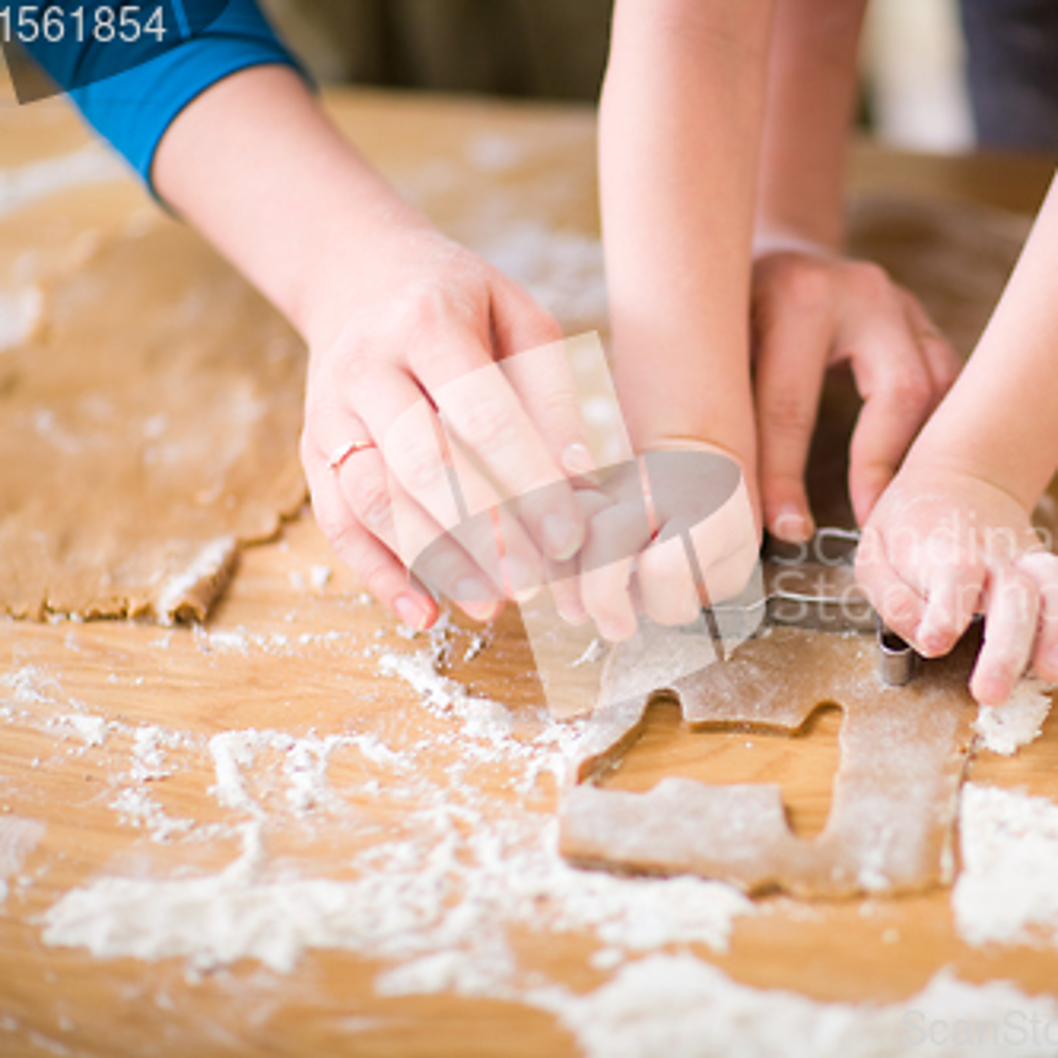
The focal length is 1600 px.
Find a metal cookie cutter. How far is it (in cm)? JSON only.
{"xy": [830, 595], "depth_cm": 53.8}
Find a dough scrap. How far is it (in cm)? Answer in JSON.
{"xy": [754, 814], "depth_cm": 46.1}
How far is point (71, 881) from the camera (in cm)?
45.2
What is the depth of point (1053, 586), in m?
0.49
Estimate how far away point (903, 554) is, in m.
0.51
